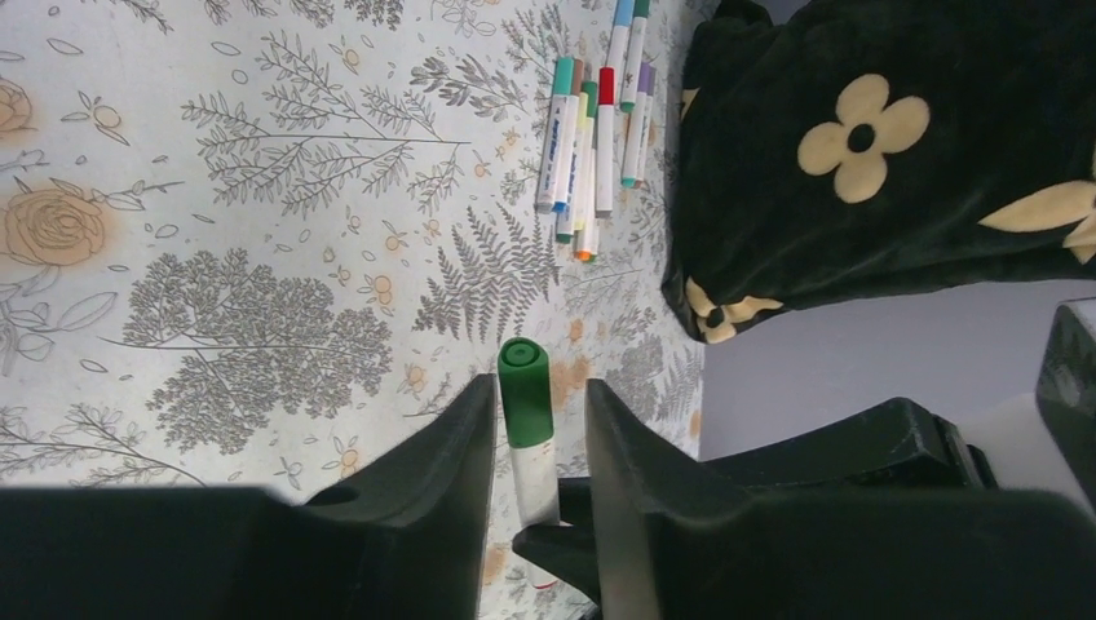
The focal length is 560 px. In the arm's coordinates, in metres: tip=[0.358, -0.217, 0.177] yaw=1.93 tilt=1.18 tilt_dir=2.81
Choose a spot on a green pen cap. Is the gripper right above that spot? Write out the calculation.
Green pen cap: pixel (587, 84)
Where the gripper would land: (223, 341)
Error right in the image ≈ 0.283 m
Error up in the image ≈ 0.183 m
Image right, in the arm's axes = (cos(yaw), sin(yaw)) = (cos(1.93), sin(1.93)) = (-0.352, 0.936)
Image up, in the arm's axes = (-sin(yaw), cos(yaw)) = (-0.936, -0.352)
Move = error right × image right + error up × image up = 0.283 × (-0.352, 0.936) + 0.183 × (-0.936, -0.352) = (-0.271, 0.200) m
New position = tip + move = (0.358, -0.217) + (-0.271, 0.200) = (0.087, -0.017) m
Length of the move = √((-0.271)² + 0.200²) = 0.337 m
Lined up (within 0.02 m)? 0.337 ≥ 0.02, so no
